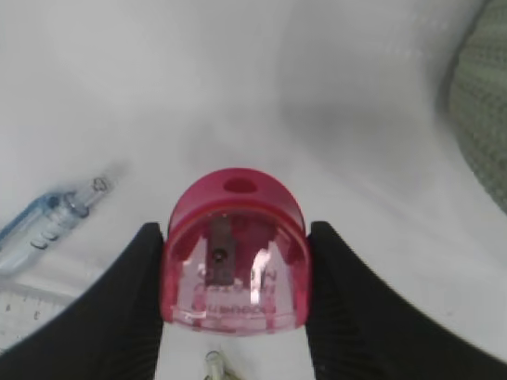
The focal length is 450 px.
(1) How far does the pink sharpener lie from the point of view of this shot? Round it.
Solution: 10 centimetres
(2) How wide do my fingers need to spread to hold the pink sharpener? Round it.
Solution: 3 centimetres
